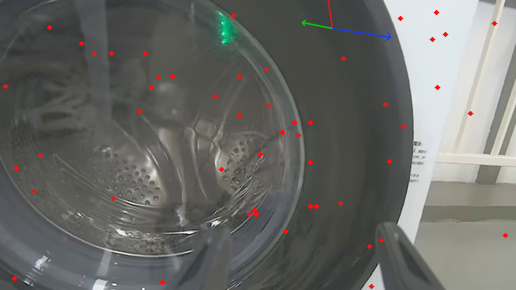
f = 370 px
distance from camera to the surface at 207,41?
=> Close to 30.4 centimeters.
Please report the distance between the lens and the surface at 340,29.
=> I'd say 27.0 centimeters.
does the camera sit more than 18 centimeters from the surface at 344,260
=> yes
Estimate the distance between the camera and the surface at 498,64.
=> About 132.4 centimeters from the camera.
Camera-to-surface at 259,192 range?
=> Around 36.2 centimeters.
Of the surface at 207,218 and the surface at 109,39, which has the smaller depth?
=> Closer: the surface at 109,39
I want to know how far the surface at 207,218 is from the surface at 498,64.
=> Roughly 141.3 centimeters.
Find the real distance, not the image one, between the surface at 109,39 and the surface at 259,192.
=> Best guess: 18.3 centimeters.
